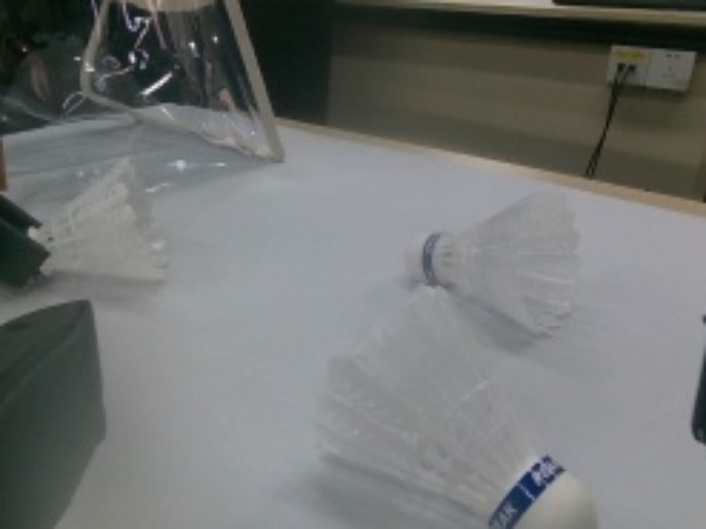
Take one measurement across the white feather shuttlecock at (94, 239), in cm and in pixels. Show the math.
Real size ≈ 5.3 cm
Edges: (49, 258), (149, 218)
Size in pixels = √((149 − 49)² + (258 − 218)²) = 108 px
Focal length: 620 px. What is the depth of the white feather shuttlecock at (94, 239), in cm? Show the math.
Distance from the camera = focal length × real size / size in pixels = 620 × 5.3 / 108 = 30.4 cm
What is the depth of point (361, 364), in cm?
18.6
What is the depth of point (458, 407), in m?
0.181
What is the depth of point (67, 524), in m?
0.179
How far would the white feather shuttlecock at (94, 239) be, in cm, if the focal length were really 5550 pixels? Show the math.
Distance from the camera = focal length × real size / size in pixels = 5550 × 5.3 / 108 = 272.4 cm
